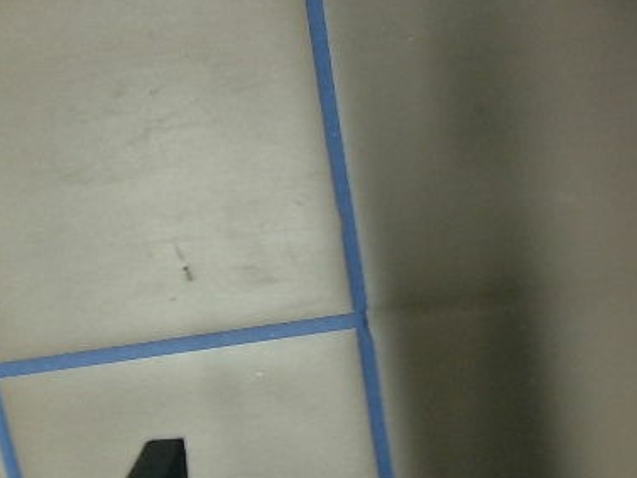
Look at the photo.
Operator: Say how far point 528,71 is from point 468,342.
A. 10.6 cm
B. 6.8 cm
C. 16.7 cm
D. 26.2 cm
Robot: C
Operator: Is point 528,71 less than 30 cm out from the lens?
A. Yes
B. No
Robot: B
Operator: Would you say point 600,54 sits under 30 cm away from the camera?
A. Yes
B. No
Robot: B
